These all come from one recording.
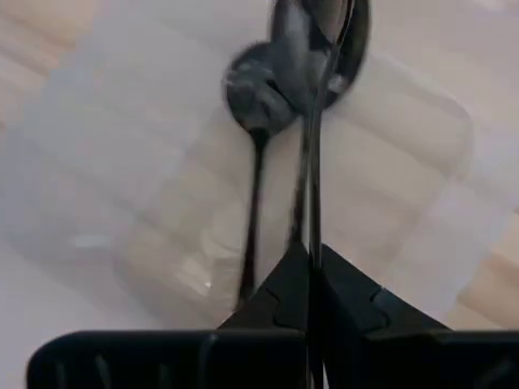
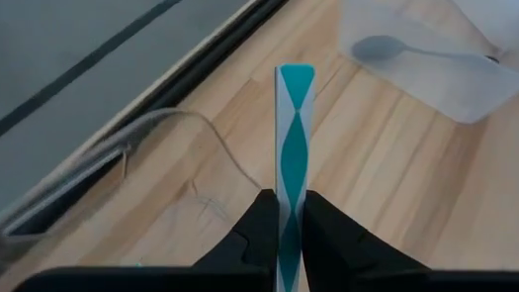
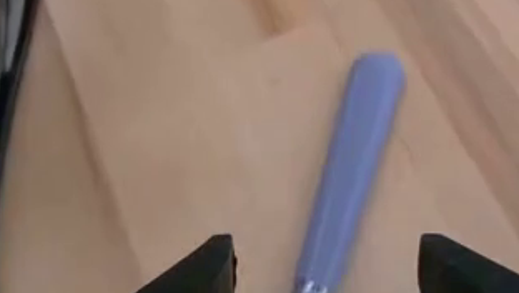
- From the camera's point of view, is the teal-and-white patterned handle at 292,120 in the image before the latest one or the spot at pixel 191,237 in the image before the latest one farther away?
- The spot at pixel 191,237 in the image before the latest one.
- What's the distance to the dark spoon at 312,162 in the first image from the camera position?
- 178 mm.
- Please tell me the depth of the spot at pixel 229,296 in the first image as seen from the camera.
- 174 mm.
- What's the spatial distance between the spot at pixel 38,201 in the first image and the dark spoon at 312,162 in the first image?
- 149 mm.
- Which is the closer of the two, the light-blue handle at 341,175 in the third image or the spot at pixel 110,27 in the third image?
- The light-blue handle at 341,175 in the third image.
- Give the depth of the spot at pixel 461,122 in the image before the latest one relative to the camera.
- 320 mm.
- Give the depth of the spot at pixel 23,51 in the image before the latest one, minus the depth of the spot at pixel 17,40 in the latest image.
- 1264 mm.
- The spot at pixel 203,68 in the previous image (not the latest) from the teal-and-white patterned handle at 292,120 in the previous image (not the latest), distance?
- 272 mm.
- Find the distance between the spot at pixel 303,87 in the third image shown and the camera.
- 194 mm.
